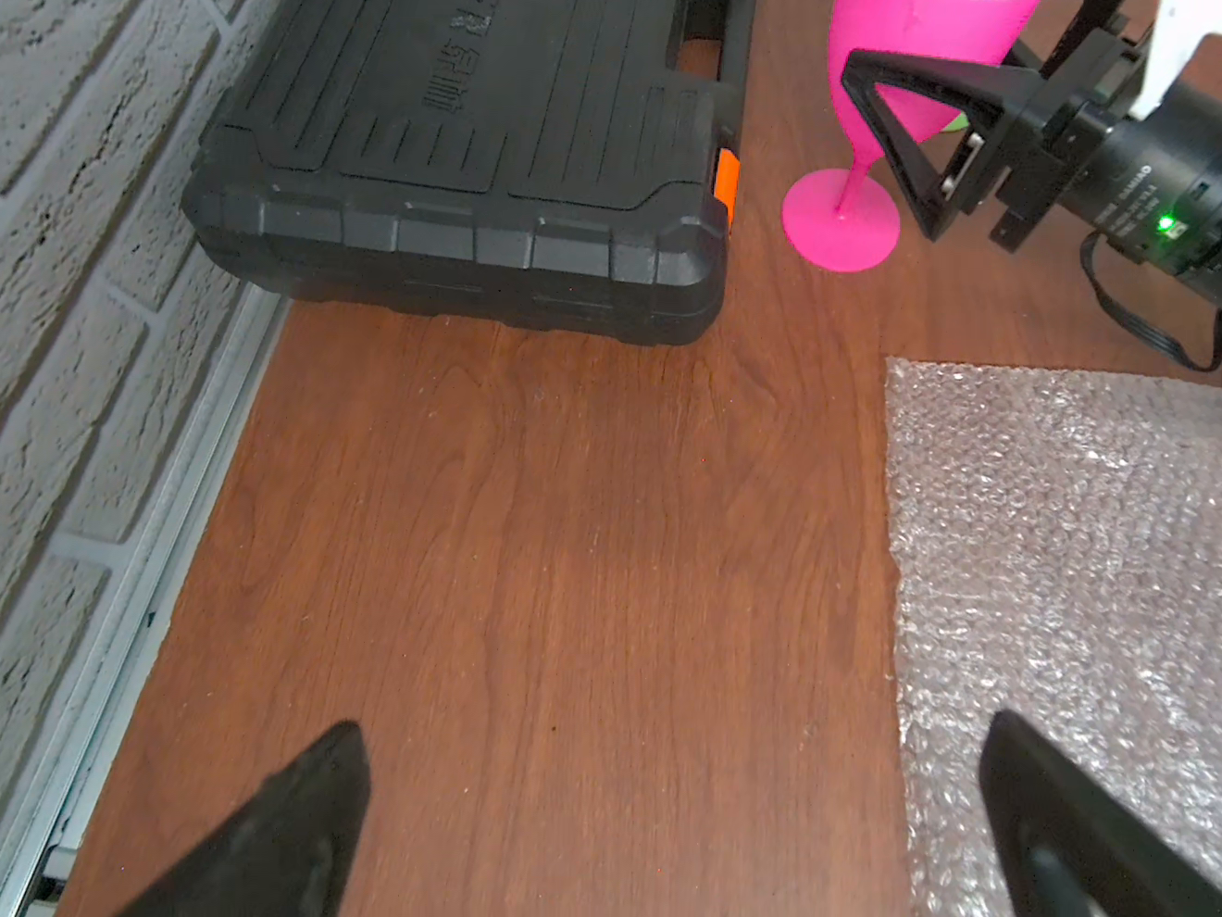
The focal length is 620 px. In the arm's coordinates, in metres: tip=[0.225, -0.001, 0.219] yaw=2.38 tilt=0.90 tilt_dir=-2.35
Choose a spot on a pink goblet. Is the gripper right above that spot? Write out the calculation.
Pink goblet: pixel (931, 2)
Going straight down, the gripper lands at: (677, 699)
Offset right in the image ≈ 0.100 m
Offset up in the image ≈ 0.235 m
Image right, in the arm's axes = (cos(yaw), sin(yaw)) = (cos(2.38), sin(2.38)) = (-0.724, 0.690)
Image up, in the arm's axes = (-sin(yaw), cos(yaw)) = (-0.690, -0.724)
Move = offset right · image right + offset up · image up = 0.100 · (-0.724, 0.690) + 0.235 · (-0.690, -0.724) = (-0.235, -0.101) m
Target = tip + move = (0.225, -0.001) + (-0.235, -0.101) = (-0.010, -0.102) m
Distance to move = √((-0.235)² + (-0.101)²) = 0.256 m
Lined up (within 0.02 m)? 0.256 ≥ 0.02, so no
